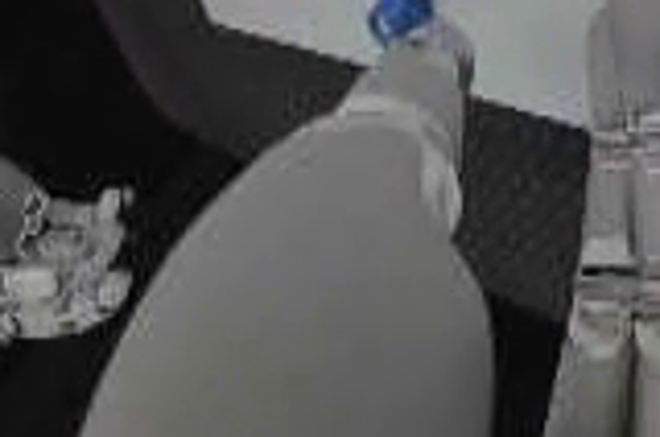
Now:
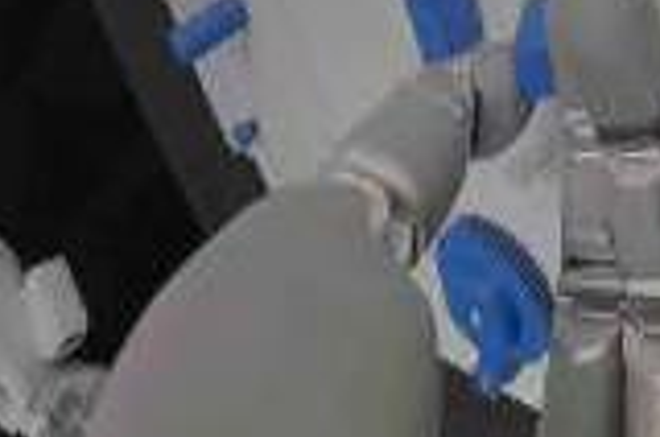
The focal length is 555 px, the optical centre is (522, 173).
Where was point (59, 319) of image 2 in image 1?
out of view
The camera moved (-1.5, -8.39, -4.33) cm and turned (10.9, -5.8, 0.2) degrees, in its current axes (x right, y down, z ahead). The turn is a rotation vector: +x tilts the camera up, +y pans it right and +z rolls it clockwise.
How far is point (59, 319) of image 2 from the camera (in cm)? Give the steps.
Same point in image 1: out of view, so can't triangulate
Depth by eye ≈ 29.9 cm
